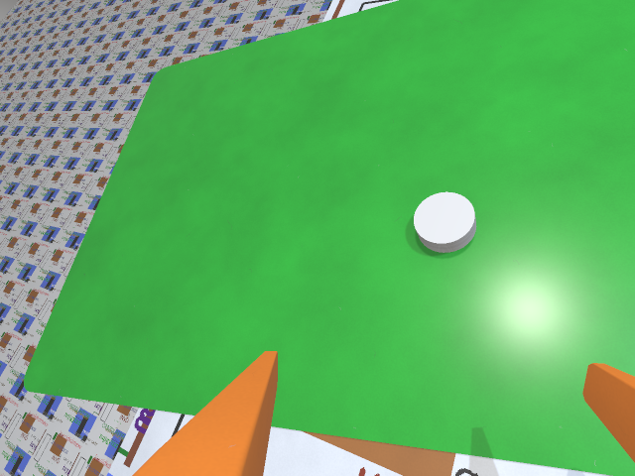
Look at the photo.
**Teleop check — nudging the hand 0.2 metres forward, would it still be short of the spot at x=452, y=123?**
no

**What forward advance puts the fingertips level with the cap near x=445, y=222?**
0.107 metres from the fingertips.

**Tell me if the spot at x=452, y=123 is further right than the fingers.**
yes

